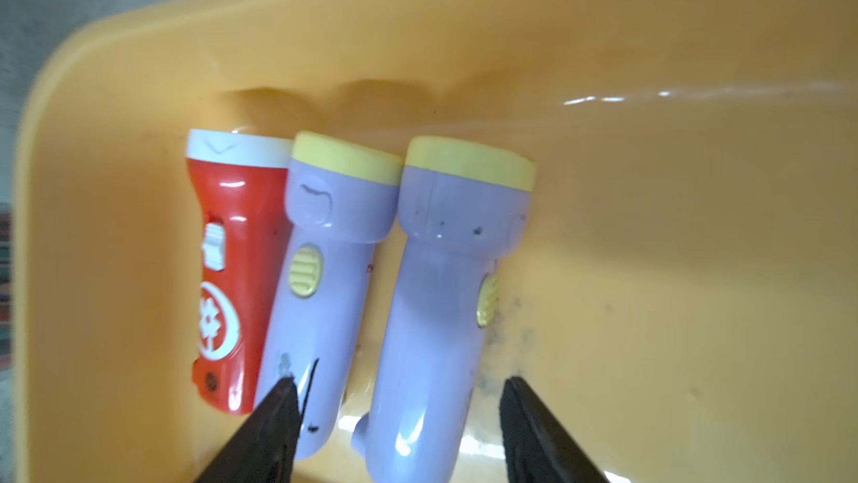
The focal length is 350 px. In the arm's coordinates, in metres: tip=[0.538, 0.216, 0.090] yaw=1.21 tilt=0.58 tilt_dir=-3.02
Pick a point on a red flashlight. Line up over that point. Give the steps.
Red flashlight: at (239, 164)
Going straight down, the gripper lands at: (426, 363)
Gap right in the image ≈ -0.070 m
Gap up in the image ≈ 0.066 m
Image right, in the arm's axes = (cos(yaw), sin(yaw)) = (cos(1.21), sin(1.21)) = (0.353, 0.936)
Image up, in the arm's axes = (-sin(yaw), cos(yaw)) = (-0.936, 0.353)
Move = gap right × image right + gap up × image up = -0.070 × (0.353, 0.936) + 0.066 × (-0.936, 0.353) = (-0.086, -0.042) m
Goal = tip + move = (0.538, 0.216) + (-0.086, -0.042) = (0.452, 0.174) m
Length of the move = √((-0.086)² + (-0.042)²) = 0.096 m
Lined up before moving (within 0.02 m)? 0.096 ≥ 0.02, so no
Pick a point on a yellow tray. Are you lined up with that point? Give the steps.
Yellow tray: at (667, 43)
Going straight down, the gripper lands at: (426, 363)
Gap right in the image ≈ 0.076 m
Gap up in the image ≈ 0.098 m
Image right, in the arm's axes = (cos(yaw), sin(yaw)) = (cos(1.21), sin(1.21)) = (0.353, 0.936)
Image up, in the arm's axes = (-sin(yaw), cos(yaw)) = (-0.936, 0.353)
Move = gap right × image right + gap up × image up = 0.076 × (0.353, 0.936) + 0.098 × (-0.936, 0.353) = (-0.065, 0.106) m
Goal = tip + move = (0.538, 0.216) + (-0.065, 0.106) = (0.473, 0.322) m
Length of the move = √((-0.065)² + 0.106²) = 0.124 m
Lined up (within 0.02 m)? 0.124 ≥ 0.02, so no
